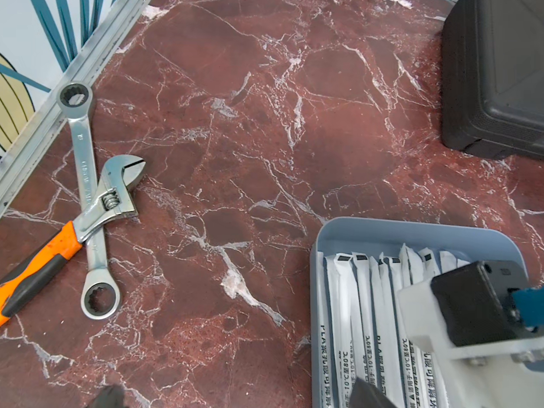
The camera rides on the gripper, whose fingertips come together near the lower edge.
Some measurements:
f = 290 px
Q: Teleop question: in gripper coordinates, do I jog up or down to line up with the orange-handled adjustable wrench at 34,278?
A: Down.
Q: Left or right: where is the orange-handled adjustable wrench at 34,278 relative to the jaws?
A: Left.
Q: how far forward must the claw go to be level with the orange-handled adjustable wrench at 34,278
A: 140 millimetres.
